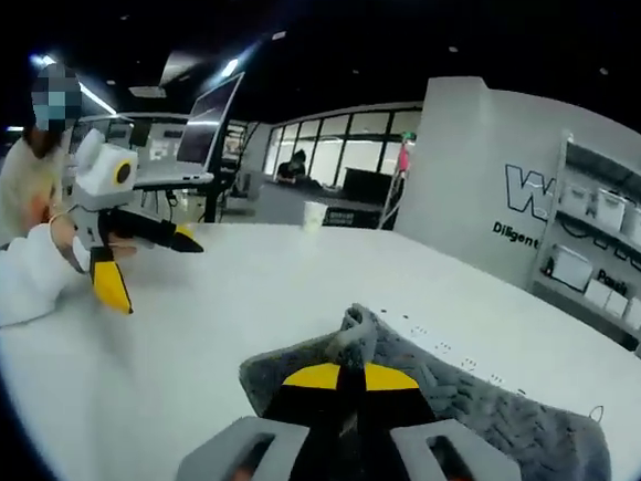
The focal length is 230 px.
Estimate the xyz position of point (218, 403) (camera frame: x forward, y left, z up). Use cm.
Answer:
(13.3, 8.1, -12.0)

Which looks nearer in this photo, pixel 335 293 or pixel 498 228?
pixel 335 293

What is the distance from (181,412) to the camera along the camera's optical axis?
0.367 feet

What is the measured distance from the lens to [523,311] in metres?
0.388

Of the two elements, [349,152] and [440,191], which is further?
[349,152]

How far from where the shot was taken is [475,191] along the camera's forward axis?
2035 millimetres

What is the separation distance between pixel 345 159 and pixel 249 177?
2189mm

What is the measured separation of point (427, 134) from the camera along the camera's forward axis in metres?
2.353

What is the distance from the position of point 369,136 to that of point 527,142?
9.166 feet

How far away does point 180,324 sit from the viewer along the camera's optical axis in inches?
8.15

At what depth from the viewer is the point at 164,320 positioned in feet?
0.667

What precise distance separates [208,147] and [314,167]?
4.919 meters

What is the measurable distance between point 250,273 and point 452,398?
32.5 cm

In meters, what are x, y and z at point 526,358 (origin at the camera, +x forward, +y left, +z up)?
(0.215, -0.310, -0.176)

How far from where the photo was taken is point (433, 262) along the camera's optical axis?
26.13 inches

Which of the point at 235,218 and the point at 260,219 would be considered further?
the point at 235,218

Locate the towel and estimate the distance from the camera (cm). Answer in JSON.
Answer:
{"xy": [464, 407], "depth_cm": 12.5}

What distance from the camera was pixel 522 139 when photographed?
1.561 m
